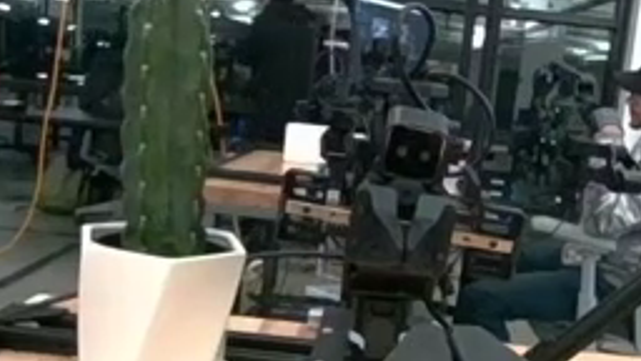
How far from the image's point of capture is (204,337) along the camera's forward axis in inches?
26.11

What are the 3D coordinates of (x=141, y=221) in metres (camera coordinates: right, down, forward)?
(-0.144, 0.034, 0.671)

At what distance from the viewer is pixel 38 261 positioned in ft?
13.868

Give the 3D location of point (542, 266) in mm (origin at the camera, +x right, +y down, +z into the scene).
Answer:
(599, 233, 2138)

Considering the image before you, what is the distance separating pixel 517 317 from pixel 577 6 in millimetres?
2988

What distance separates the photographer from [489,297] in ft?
6.578

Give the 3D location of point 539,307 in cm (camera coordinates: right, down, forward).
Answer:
(56.1, 32.3, 202.0)

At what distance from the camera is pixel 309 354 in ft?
2.636

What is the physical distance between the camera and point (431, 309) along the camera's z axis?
742 millimetres

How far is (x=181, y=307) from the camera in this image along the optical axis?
2.109 feet

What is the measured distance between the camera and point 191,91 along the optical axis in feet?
2.156

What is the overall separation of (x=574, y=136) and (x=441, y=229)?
1.635 m

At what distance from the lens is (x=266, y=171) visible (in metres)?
2.336

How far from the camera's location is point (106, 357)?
2.159 feet

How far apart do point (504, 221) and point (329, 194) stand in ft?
0.456

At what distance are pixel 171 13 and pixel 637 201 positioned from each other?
156.9 centimetres
